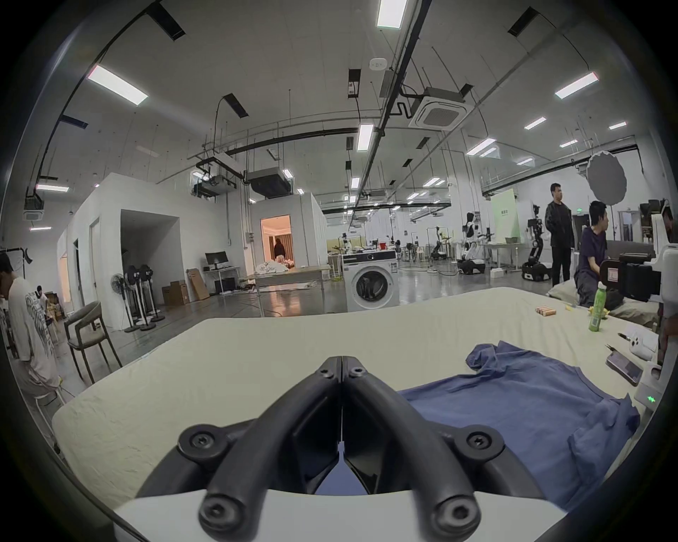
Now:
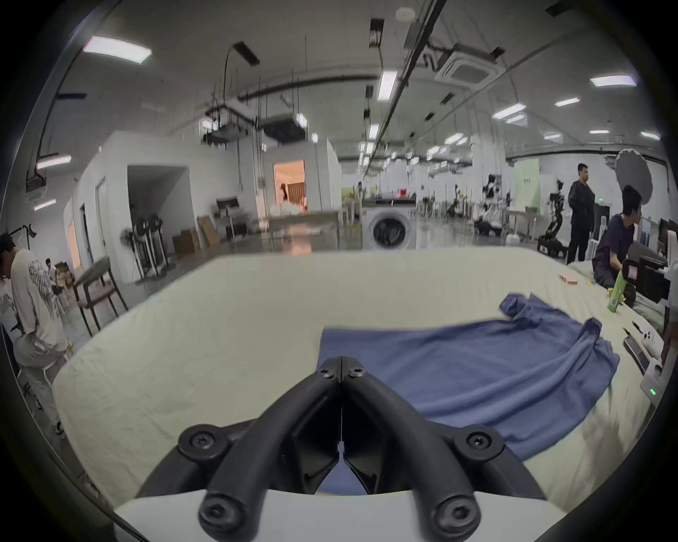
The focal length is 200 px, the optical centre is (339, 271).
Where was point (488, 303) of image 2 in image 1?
[456, 358]
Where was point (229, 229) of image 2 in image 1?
[218, 284]
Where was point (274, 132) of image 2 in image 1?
[261, 188]
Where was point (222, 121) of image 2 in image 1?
[212, 173]
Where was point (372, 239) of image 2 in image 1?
[356, 294]
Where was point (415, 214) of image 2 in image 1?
[397, 265]
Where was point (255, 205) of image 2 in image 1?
[244, 260]
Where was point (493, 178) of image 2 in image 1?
[471, 216]
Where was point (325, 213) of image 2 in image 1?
[309, 271]
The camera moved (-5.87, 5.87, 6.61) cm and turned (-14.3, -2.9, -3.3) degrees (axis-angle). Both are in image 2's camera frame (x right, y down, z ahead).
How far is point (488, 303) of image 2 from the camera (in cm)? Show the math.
Match in image 1: (456, 358)
Lens distortion: too large to triangulate
Depth by eye ≈ 44.8 cm
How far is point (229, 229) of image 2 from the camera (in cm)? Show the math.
Match in image 1: (218, 284)
Lens distortion: too large to triangulate
Depth by eye ≈ 537.5 cm
